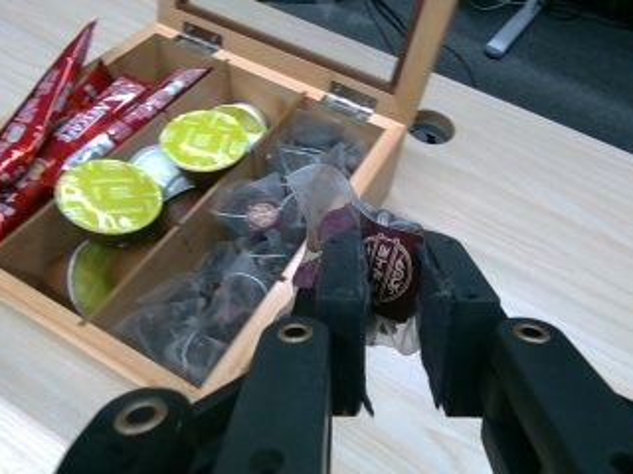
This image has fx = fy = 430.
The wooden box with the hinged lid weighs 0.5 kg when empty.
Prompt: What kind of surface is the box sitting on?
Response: light wood-grain tabletop

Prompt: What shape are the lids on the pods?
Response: The pod lids are round.

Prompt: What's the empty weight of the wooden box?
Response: 0.5 kg

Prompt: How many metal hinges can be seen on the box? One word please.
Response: Two

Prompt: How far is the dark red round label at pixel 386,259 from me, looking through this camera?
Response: 0.102 m

